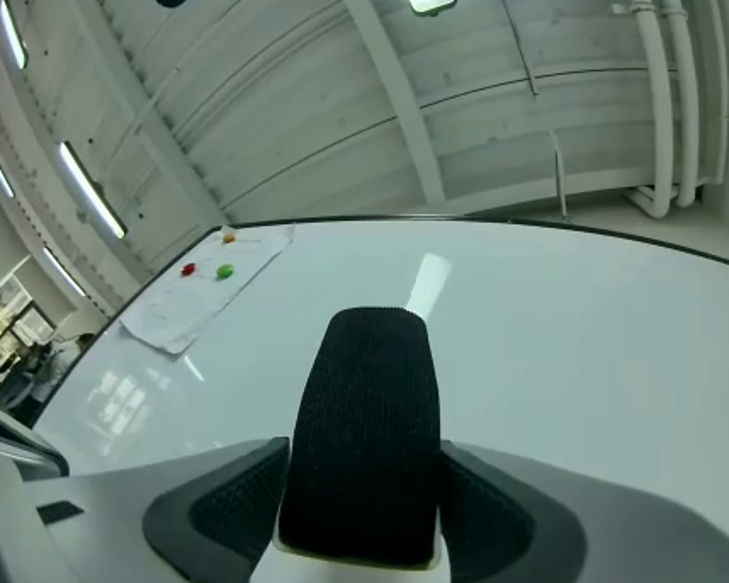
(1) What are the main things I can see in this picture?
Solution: A gripper holding a black, ribbed eraser-like block, a whiteboard with a sheet of paper and colored magnets, and a ceiling with lights and pipes.
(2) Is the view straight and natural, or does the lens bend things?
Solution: Strongly curved, like a fisheye lens.
(3) Distance, point (201, 369) to point (318, 124) in centimeters? Use a full sentence.
Solution: The real-world distance between point (201, 369) and point (318, 124) is approximately 160.3 centimeters.
(4) If I'm looking through this camera, how far away is point (379, 150) in centimeters? Use a full sentence.
Solution: Point (379, 150) appears at a camera distance of 142.6 centimeters.
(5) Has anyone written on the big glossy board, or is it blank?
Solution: The visible surface of the board is blank, with no writing on it.
